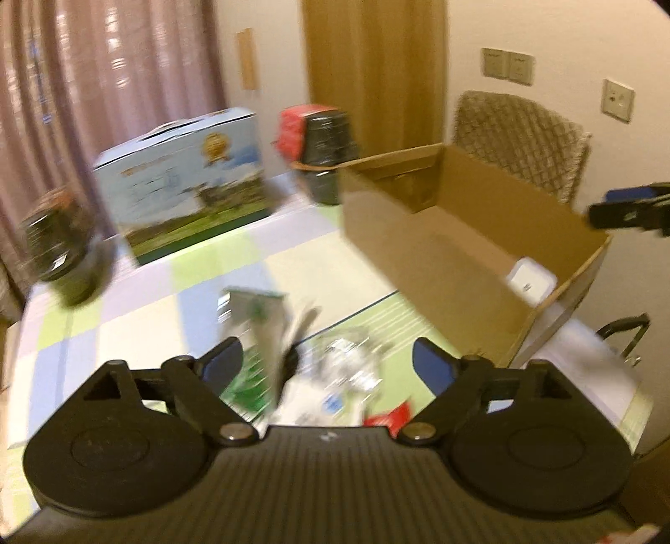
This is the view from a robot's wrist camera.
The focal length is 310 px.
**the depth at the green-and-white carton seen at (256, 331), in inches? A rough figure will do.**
12

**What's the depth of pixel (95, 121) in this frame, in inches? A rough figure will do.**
35

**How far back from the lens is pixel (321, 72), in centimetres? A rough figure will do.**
62

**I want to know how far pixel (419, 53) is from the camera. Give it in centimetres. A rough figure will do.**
72

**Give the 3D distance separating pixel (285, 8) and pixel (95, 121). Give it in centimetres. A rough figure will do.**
92

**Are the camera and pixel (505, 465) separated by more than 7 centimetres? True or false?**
false

